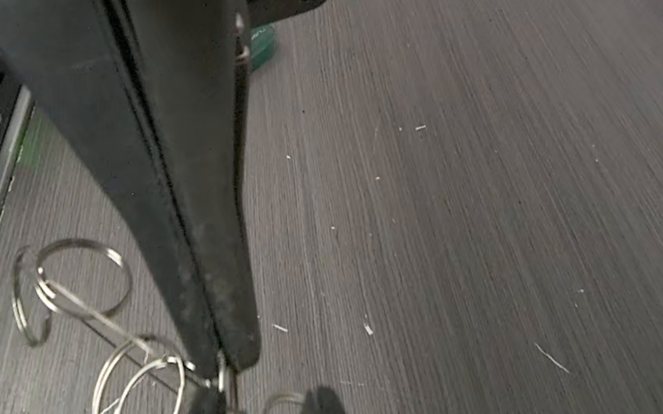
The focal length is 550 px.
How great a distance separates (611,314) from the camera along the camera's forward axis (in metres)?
0.415

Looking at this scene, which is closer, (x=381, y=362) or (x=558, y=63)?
(x=381, y=362)

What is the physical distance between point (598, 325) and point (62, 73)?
0.398m

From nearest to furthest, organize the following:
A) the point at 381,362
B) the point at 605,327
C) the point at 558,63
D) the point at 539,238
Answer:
the point at 381,362 → the point at 605,327 → the point at 539,238 → the point at 558,63

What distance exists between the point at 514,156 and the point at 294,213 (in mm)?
194

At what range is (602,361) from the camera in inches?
15.59

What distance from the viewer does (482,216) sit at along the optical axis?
44.2 centimetres

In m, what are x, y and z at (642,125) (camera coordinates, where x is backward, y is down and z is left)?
(-0.517, -0.073, -0.272)

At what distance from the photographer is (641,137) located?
0.508 m

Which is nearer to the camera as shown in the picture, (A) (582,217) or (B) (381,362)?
(B) (381,362)

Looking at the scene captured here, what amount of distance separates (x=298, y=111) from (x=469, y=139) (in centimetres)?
14.7

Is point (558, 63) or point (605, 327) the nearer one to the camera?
point (605, 327)

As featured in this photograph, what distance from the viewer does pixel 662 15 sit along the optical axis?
0.612 metres

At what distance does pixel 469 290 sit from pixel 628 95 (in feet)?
0.882

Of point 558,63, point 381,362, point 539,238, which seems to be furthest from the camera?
point 558,63

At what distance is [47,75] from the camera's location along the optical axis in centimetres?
9.0

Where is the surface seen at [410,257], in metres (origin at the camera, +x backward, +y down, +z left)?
(-0.415, 0.030, -0.053)

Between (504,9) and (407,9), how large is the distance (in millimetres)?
107

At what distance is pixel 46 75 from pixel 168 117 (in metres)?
0.023

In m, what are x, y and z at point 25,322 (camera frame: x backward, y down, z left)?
(-0.354, 0.067, 0.199)

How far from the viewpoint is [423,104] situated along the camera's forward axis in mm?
497

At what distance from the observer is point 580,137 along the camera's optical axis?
19.66 inches

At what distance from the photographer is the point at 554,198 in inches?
18.09
